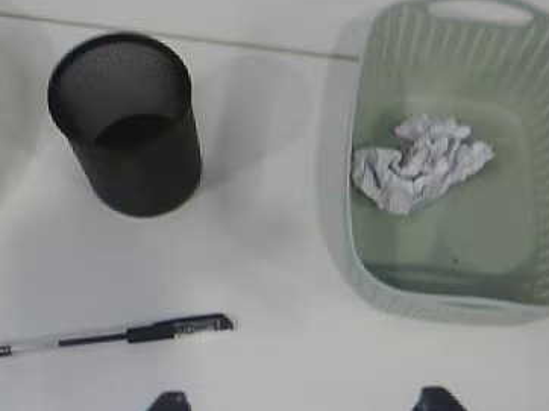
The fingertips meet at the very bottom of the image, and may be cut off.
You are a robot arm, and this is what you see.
(1) Determine the left-right offset of the black pen @ (210,322) from the fingertips.
Solution: left by 53 mm
(2) Would moving the gripper 590 mm in its pointing direction leave it still before the black pen @ (210,322)? Return a boolean.
Solution: false
